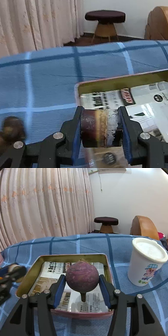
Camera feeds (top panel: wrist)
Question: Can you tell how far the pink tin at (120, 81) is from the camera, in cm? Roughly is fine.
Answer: 22 centimetres

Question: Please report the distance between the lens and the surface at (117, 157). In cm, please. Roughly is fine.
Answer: 15 centimetres

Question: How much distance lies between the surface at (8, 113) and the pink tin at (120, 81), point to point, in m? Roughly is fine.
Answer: 0.22 metres

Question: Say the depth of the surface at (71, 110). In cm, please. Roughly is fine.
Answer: 23 centimetres

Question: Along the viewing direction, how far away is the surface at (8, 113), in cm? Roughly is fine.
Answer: 22 centimetres

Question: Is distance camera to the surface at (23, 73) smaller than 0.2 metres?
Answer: no

